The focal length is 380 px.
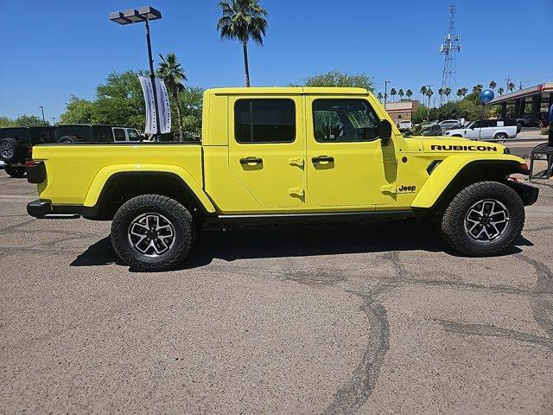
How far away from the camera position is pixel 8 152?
1243 centimetres

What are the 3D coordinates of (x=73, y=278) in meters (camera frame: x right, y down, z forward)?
(-2.21, 0.78, 4.09)

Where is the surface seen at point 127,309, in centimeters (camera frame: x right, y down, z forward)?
(-134, 91, 337)

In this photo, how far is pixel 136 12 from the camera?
44.6 ft

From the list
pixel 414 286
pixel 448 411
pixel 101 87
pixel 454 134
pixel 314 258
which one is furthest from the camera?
pixel 101 87

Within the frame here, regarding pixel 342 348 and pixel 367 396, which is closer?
pixel 367 396

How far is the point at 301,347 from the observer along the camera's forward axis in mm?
2742

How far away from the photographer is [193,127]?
4559 cm

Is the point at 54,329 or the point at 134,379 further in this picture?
the point at 54,329

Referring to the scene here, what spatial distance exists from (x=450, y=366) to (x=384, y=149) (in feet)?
8.24

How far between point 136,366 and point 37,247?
12.2 feet

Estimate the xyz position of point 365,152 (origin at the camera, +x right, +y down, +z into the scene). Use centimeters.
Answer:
(102, -63, 428)

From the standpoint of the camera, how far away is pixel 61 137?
14039 mm

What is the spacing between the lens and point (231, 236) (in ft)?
18.4

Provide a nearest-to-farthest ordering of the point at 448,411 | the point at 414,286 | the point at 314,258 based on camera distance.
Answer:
the point at 448,411, the point at 414,286, the point at 314,258

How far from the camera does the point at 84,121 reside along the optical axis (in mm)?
50125

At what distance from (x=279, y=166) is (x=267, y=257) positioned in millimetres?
1182

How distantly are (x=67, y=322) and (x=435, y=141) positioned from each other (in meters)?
4.27

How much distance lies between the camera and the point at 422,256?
15.0 ft

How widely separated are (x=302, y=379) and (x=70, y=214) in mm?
3292

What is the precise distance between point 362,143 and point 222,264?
2153 mm

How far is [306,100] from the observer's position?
13.9 ft

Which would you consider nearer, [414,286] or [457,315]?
[457,315]
